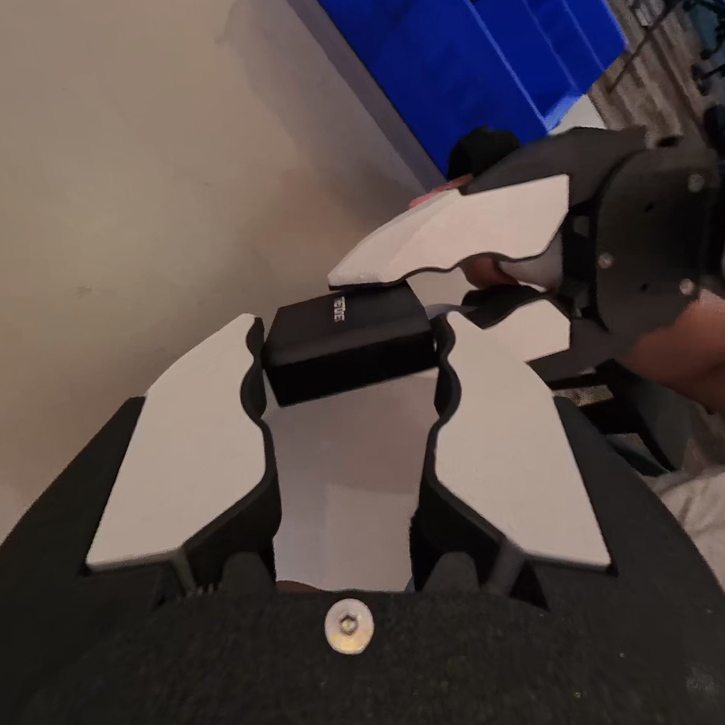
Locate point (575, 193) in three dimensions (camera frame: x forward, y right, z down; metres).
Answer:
(0.146, 0.077, -0.062)

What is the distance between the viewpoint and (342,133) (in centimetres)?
31.5

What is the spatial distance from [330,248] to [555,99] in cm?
33.9

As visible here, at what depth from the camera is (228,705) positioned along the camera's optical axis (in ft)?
0.145

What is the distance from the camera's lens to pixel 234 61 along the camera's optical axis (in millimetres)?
275

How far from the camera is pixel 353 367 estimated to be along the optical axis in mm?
119

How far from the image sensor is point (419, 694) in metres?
0.045

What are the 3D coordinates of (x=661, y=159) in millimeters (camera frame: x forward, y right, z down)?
(144, 107, -74)

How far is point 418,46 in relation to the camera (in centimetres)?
29.4

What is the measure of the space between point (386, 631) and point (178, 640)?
2.5 cm

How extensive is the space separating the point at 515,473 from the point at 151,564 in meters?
0.061

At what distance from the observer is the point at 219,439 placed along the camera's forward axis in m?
0.080

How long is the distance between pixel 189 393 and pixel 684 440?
0.626 meters

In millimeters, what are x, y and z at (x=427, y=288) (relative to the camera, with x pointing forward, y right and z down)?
(340, 54, -64)

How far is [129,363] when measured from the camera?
0.218 metres

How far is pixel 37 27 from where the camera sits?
0.704ft

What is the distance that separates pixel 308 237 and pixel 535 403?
0.767ft
